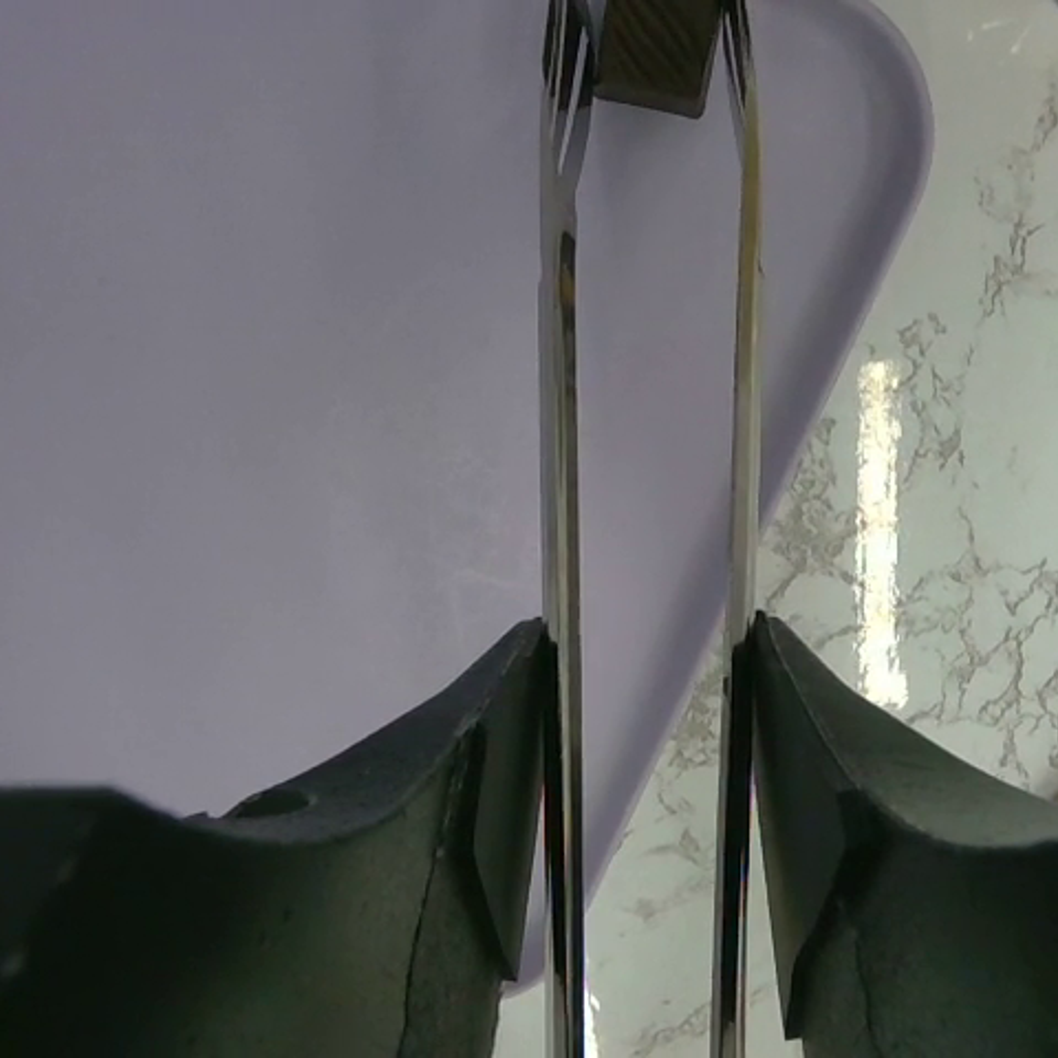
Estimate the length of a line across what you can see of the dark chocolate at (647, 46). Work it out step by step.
True size ≈ 2.6 cm
Endpoints: (597, 36), (714, 60)
Size in pixels = sqrt((714 - 597)^2 + (60 - 36)^2) = 119 px
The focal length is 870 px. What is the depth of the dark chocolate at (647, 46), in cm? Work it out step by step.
Distance from the camera = focal length * true size / size in pixels = 870 * 2.6 / 119 = 19.0 cm
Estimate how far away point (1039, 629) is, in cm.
25.6
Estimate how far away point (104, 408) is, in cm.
22.5
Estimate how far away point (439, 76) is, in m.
0.202
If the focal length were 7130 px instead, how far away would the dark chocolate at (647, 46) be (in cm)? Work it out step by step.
Distance from the camera = focal length * true size / size in pixels = 7130 * 2.6 / 119 = 155.8 cm
